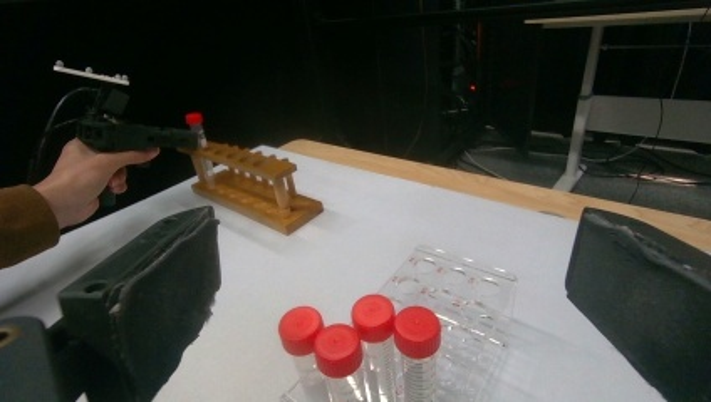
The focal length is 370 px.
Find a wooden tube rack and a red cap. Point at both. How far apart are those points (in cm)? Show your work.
Wooden tube rack: pixel (252, 188), depth ≈ 55.5 cm
Red cap: pixel (374, 309), depth ≈ 17.1 cm
Offset across the image ≈ 18.0 cm
Depth offset = 55.5 − 17.1 = 38.4 cm
Total distance = √(offset across the image² + depth offset²) = √(18.0² + 38.4²) = 42.4 cm
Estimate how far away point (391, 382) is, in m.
0.19
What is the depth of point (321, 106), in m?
1.64
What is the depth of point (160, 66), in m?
1.03
